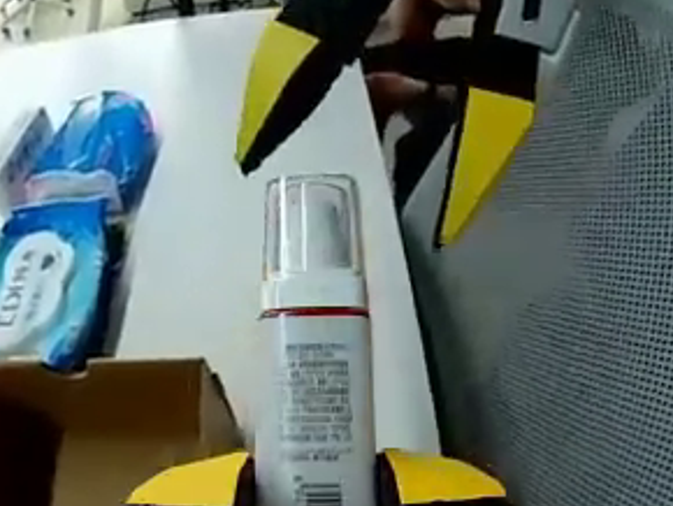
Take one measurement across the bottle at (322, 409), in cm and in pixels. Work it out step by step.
Actual span: about 2.4 cm
Endpoints: (264, 411), (371, 409)
Apparent span = sqrt((371 - 264)^2 + (411 - 409)^2) = 107 px
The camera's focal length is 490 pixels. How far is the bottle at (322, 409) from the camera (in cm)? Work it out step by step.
Depth = focal length * actual span / apparent span = 490 * 2.4 / 107 = 11.0 cm
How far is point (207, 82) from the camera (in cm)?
58.0
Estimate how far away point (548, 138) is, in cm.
27.1
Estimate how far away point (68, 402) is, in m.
0.248
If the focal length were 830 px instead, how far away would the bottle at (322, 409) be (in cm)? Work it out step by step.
Depth = focal length * actual span / apparent span = 830 * 2.4 / 107 = 18.6 cm
